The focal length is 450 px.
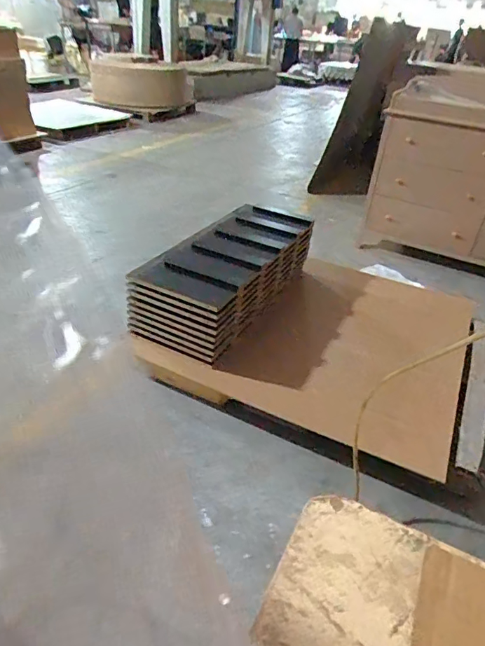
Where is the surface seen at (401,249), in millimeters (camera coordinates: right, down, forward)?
(986, -457, 2765)

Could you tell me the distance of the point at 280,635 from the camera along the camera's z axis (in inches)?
11.32

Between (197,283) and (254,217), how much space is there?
25.53 inches

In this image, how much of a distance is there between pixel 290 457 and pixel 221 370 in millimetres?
371

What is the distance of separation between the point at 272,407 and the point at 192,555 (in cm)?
54.6

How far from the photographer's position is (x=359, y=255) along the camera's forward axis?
2801 millimetres

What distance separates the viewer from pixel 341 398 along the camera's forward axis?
1.547 metres

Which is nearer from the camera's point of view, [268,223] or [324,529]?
[324,529]

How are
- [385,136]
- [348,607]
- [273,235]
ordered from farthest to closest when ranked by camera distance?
[385,136] > [273,235] > [348,607]

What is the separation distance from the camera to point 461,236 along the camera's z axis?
2.500 metres

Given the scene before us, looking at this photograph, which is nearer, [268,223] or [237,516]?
[237,516]

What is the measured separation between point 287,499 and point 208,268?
81.5 centimetres

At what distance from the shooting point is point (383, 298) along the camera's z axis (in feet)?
6.607

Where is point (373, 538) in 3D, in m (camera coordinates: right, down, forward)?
(0.101, 0.167, 0.346)

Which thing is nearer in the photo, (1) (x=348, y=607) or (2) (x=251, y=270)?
(1) (x=348, y=607)

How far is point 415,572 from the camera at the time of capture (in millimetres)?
328

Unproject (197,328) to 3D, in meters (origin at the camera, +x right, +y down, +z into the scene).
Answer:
(-0.150, 0.020, 1.504)

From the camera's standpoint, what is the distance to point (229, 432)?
4.859ft

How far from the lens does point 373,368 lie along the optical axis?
1664 mm

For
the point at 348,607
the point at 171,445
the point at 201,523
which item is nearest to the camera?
the point at 348,607

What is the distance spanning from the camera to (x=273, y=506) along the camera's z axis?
1274 mm

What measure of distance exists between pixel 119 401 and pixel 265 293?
2.335 ft

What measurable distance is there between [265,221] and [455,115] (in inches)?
52.31
